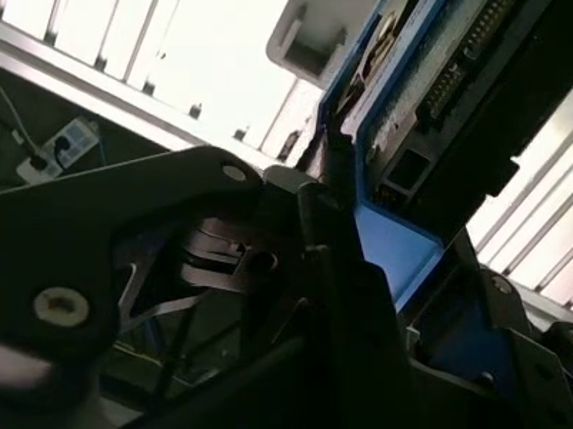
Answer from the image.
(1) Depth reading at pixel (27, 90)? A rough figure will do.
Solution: roughly 54 in
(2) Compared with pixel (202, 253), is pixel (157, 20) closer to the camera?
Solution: no
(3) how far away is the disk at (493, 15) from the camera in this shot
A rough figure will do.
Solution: roughly 4 in
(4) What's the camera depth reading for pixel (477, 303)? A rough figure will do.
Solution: roughly 5 in
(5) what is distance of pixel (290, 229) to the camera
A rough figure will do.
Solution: roughly 5 in
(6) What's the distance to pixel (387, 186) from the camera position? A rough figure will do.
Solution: roughly 5 in
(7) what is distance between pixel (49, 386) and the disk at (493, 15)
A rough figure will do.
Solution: roughly 4 in
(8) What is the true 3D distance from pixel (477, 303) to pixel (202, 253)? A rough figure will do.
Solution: roughly 2 in
